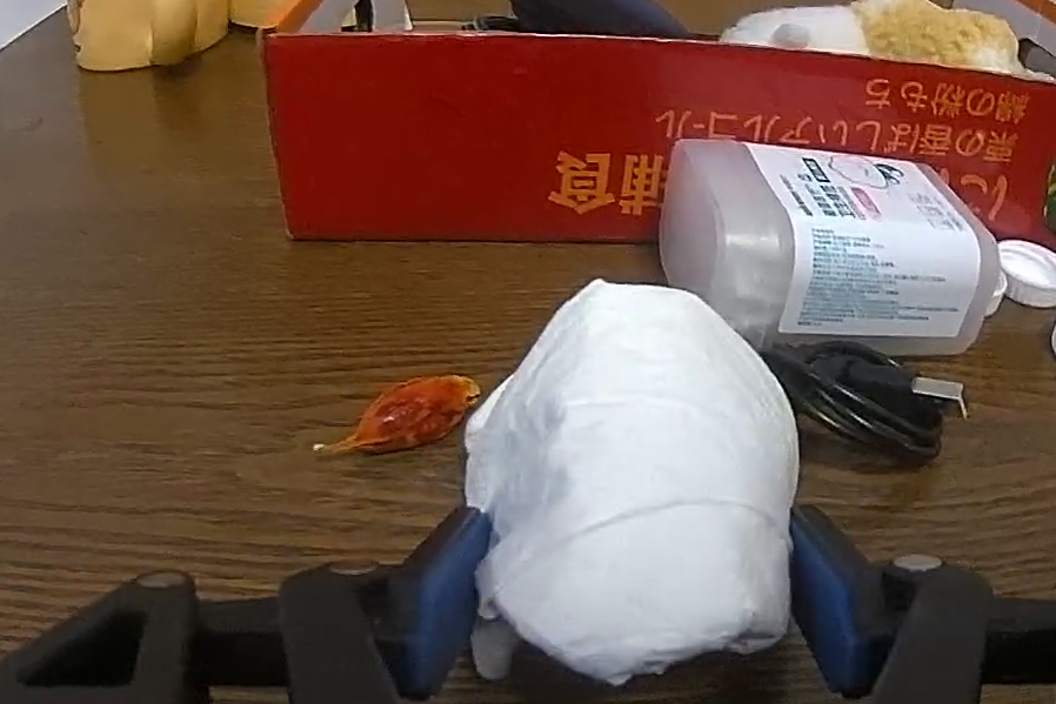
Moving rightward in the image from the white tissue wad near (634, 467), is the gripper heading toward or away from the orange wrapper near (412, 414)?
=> away from
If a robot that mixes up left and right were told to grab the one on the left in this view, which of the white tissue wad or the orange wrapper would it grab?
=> the white tissue wad
